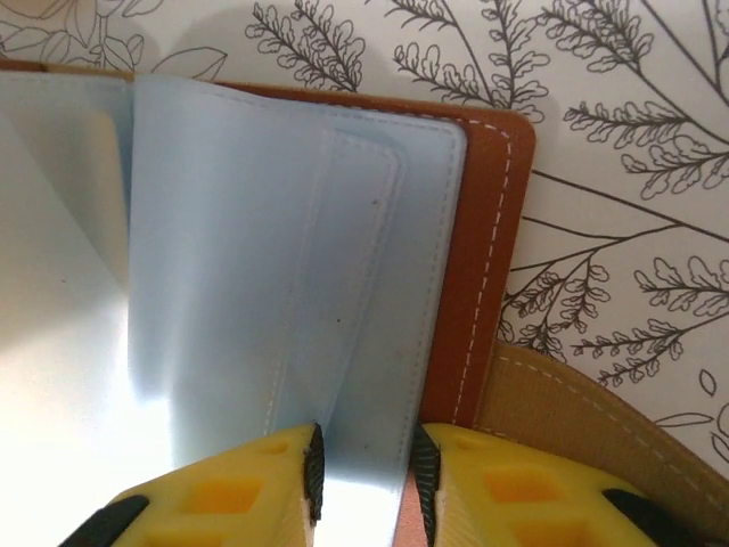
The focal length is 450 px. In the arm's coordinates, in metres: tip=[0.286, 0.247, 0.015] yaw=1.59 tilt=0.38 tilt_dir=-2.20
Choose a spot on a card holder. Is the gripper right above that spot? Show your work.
Card holder: pixel (490, 261)
Going straight down, the gripper lands at: (373, 442)
Error right in the picture: about 0.023 m
Error up in the picture: about 0.040 m
Picture right, in the arm's axes = (cos(yaw), sin(yaw)) = (cos(1.59), sin(1.59)) = (-0.019, 1.000)
Picture up, in the arm's axes = (-sin(yaw), cos(yaw)) = (-1.000, -0.019)
Move = error right * picture right + error up * picture up = 0.023 * (-0.019, 1.000) + 0.040 * (-1.000, -0.019) = (-0.040, 0.022) m
Goal = tip + move = (0.286, 0.247) + (-0.040, 0.022) = (0.246, 0.269) m
Distance to move = sqrt((-0.040)^2 + 0.022^2) = 0.046 m
Lined up (within 0.02 m)? 0.046 >= 0.02, so no
